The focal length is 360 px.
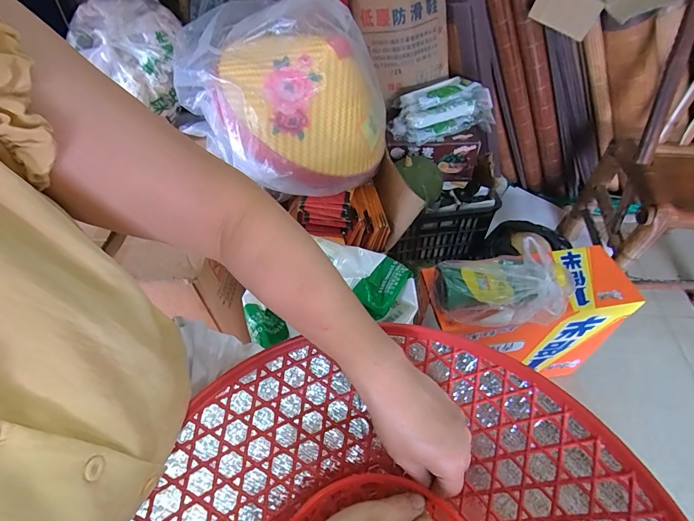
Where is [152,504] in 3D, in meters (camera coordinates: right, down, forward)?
(-0.161, 0.201, 0.300)

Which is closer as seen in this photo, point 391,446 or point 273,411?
point 391,446

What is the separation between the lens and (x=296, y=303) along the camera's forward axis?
304 millimetres

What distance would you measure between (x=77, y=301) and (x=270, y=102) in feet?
1.959

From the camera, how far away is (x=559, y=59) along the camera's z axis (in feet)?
3.542

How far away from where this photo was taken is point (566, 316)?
73.4 cm

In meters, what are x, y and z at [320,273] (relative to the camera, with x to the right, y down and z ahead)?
(-0.022, 0.011, 0.311)

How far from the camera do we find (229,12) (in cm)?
79.4

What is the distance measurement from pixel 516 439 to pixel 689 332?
46.00 inches

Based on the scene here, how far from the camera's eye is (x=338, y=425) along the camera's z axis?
14.47 inches

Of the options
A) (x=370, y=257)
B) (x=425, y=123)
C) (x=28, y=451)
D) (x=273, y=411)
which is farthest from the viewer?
(x=425, y=123)

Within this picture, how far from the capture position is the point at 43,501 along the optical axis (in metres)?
0.187

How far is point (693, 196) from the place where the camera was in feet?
3.354

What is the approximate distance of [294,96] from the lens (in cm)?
71.1

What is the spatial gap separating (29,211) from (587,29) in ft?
4.288

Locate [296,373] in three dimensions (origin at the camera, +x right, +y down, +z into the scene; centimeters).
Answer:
(-5.1, 11.4, 36.9)

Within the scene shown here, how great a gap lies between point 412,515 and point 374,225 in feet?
2.128

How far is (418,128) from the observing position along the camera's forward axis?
950mm

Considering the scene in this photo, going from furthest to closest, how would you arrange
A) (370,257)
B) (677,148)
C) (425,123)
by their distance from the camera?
(677,148) → (425,123) → (370,257)

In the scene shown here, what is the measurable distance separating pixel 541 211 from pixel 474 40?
28.60 inches

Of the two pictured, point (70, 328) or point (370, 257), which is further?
point (370, 257)

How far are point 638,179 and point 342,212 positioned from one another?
2.753ft
